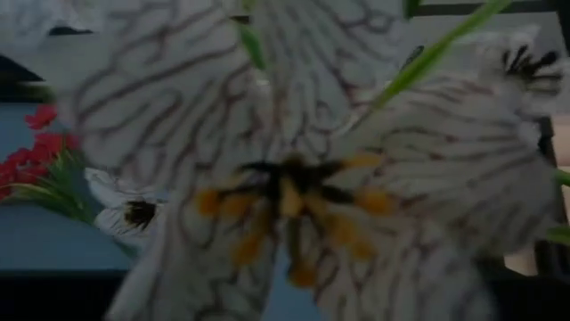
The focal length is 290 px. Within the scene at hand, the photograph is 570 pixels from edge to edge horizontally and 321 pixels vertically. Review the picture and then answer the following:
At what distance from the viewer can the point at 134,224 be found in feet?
1.119

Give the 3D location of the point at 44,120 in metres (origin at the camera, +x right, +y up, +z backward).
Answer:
(-0.339, 0.058, -0.400)

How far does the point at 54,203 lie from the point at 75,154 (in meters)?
0.069

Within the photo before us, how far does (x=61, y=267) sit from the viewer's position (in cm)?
35.1

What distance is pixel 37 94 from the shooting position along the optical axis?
46.0 cm

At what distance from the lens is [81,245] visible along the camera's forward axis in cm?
35.8

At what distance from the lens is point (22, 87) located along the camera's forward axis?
47.1 centimetres

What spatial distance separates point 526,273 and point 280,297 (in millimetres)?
225

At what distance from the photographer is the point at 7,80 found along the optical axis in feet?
1.613

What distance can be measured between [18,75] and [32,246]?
0.332 m

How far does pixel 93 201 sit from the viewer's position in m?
0.364

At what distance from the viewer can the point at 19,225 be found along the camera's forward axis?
15.22 inches

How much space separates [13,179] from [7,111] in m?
0.180

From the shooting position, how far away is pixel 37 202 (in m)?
0.390

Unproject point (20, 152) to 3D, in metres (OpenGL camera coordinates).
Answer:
(-0.366, 0.014, -0.393)

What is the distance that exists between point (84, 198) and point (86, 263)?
3.15 inches

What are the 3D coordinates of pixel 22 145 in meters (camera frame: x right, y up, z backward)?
(-0.406, 0.025, -0.438)
